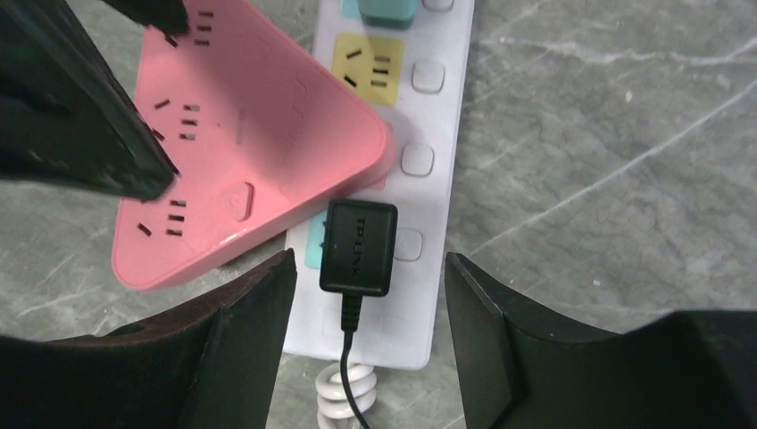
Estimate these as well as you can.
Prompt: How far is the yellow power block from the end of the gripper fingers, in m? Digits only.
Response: 0.101

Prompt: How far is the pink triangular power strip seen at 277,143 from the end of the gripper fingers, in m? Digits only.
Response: 0.063

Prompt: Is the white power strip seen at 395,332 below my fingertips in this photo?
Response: yes

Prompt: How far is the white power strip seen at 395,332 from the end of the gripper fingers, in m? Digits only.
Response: 0.057

